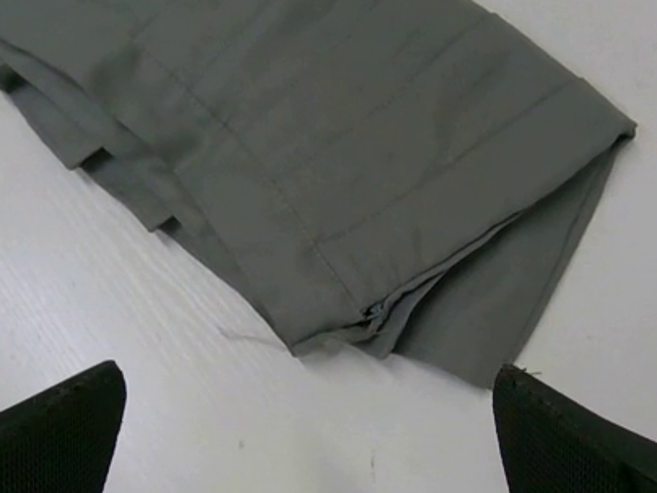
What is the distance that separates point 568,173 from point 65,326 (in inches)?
11.24

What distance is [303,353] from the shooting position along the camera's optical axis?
1.094 feet

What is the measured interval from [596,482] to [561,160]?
26.0 centimetres

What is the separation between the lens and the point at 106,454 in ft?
0.44

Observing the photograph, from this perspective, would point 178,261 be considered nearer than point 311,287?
No

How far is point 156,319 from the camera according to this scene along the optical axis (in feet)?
1.17

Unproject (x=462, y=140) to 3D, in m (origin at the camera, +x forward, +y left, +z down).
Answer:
(0.338, -0.070, -0.055)

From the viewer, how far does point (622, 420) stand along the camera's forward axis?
323 millimetres

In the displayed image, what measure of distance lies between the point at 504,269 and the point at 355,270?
0.08 m

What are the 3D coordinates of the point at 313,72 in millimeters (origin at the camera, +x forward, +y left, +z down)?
(356, 8, -94)

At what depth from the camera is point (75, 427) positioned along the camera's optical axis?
0.12 m

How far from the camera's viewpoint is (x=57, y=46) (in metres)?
0.35

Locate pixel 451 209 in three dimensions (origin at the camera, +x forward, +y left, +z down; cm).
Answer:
(33.4, -6.4, -1.9)

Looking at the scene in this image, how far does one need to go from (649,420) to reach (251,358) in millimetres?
212

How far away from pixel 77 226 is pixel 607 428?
1.092 feet

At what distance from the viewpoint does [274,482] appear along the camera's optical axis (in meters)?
0.34

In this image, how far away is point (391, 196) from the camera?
1.101ft

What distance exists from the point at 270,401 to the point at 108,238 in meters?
0.13

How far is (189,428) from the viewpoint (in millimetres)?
345
